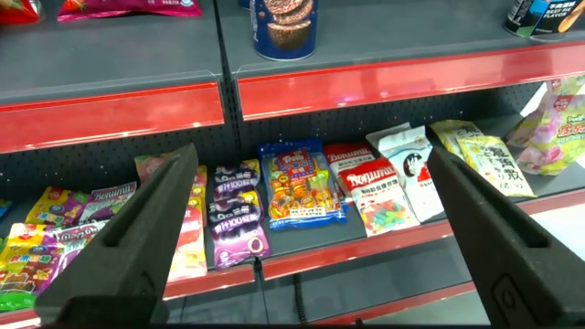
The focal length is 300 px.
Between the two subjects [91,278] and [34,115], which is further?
[34,115]

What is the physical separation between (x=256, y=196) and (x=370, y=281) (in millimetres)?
576

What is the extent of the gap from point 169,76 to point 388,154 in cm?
56.9

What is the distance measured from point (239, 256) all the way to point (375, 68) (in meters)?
0.447

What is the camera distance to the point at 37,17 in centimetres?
37.5

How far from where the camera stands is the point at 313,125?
2.541 feet

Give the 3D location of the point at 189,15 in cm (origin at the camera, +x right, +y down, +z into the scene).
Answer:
(-13.4, -19.7, 38.3)

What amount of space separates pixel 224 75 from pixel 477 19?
33.6 centimetres

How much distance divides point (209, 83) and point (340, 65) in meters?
0.126

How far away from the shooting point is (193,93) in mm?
275

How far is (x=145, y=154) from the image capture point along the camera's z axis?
2.438 feet

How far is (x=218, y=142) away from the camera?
732 millimetres

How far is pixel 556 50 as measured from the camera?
0.335 meters

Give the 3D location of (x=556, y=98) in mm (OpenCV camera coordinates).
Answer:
(596, -160, 678)

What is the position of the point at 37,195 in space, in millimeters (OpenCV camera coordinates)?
(-654, 68, 759)

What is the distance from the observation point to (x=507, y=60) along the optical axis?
32.8 cm

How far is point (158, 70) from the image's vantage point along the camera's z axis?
0.283 m

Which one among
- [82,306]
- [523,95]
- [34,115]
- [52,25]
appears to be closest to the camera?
[82,306]

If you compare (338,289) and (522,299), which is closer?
(522,299)

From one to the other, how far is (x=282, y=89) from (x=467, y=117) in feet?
2.672

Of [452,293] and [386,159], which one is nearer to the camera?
[386,159]

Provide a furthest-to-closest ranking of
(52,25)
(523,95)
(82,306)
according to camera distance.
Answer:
(523,95), (52,25), (82,306)

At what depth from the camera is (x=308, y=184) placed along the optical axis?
690mm
